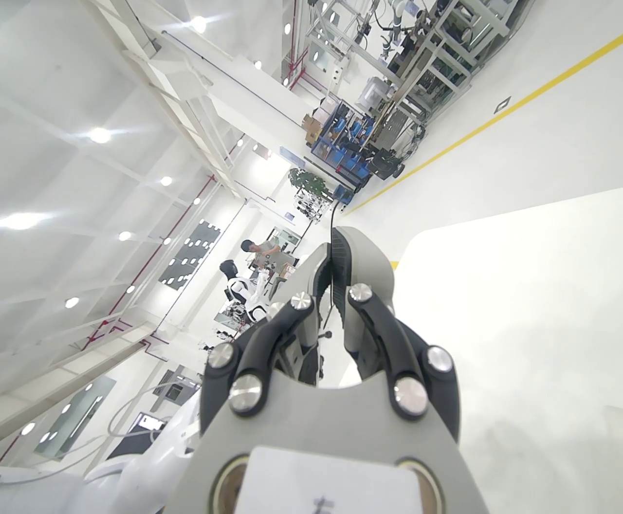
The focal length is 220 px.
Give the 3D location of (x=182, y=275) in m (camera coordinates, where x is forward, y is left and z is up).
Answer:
(7.799, 5.319, -1.247)

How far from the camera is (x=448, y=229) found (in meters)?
0.512

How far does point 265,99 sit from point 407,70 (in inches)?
137.84

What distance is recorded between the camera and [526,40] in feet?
7.267

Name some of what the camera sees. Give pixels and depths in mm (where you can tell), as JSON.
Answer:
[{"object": "zip tie", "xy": [330, 217]}, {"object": "table", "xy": [510, 273], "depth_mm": 323}]

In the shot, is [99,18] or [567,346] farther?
[99,18]

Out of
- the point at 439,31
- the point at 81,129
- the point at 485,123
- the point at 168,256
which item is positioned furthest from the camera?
the point at 168,256

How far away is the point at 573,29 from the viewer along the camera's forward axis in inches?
64.19

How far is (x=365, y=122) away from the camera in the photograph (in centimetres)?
458.8

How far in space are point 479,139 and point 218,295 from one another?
26.883 ft

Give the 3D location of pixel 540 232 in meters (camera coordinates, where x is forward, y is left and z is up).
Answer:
(0.320, -0.311, 0.011)

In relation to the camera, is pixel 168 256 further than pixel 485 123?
Yes

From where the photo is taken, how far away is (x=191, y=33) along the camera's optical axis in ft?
16.823

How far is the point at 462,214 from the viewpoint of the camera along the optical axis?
162.4 cm

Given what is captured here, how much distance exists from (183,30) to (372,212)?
6.244m

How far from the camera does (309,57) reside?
307.15 inches

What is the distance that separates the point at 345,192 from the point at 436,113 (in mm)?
2931

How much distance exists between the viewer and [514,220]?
371mm
